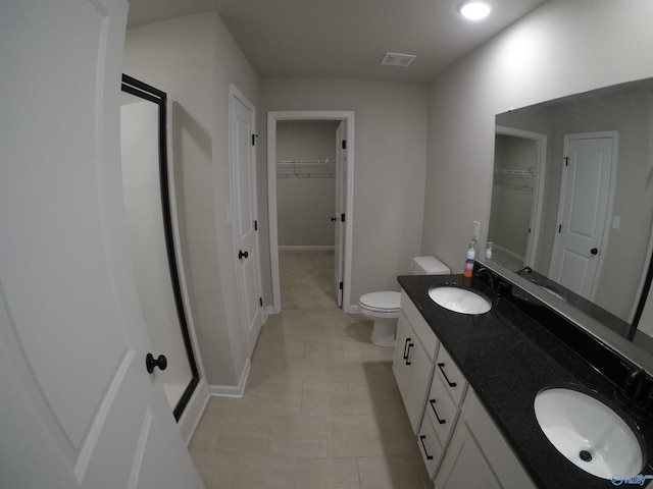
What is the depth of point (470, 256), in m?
1.765
